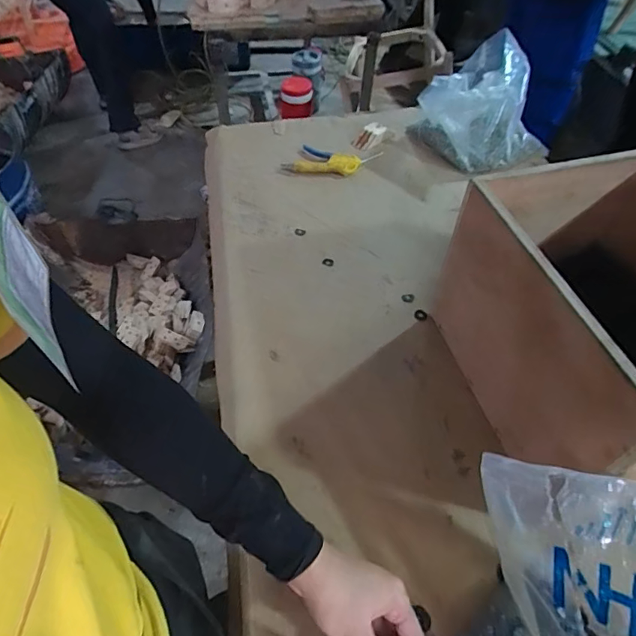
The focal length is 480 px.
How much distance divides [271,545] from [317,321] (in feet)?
1.204

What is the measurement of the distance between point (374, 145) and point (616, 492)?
0.777 meters

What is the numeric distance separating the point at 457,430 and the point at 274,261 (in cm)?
37.9

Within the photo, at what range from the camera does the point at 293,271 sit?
2.492ft

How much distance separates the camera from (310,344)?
0.671m

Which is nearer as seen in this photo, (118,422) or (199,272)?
(118,422)

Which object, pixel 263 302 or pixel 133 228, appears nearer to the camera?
pixel 263 302

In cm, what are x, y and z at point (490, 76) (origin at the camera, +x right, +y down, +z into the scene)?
(33.6, -46.8, 92.3)

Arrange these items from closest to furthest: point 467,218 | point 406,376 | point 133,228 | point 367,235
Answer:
1. point 467,218
2. point 406,376
3. point 367,235
4. point 133,228

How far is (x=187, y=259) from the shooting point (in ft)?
5.767

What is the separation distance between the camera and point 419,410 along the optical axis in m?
0.625

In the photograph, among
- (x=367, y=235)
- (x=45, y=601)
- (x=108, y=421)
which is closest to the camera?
(x=45, y=601)

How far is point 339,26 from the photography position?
151.8 cm

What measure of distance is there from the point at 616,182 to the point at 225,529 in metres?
0.581

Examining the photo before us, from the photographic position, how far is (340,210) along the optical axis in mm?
860

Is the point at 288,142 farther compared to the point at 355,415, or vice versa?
the point at 288,142

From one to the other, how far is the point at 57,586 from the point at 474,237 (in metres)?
0.502

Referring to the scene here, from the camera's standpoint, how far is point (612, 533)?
391 millimetres

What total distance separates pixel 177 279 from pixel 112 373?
1.439 m

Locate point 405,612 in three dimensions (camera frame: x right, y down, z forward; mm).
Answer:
(72, 242, 391)

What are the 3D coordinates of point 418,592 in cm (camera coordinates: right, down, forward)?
(10.0, 27.4, 47.5)

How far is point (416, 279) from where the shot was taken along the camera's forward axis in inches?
29.20

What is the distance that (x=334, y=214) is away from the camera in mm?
853
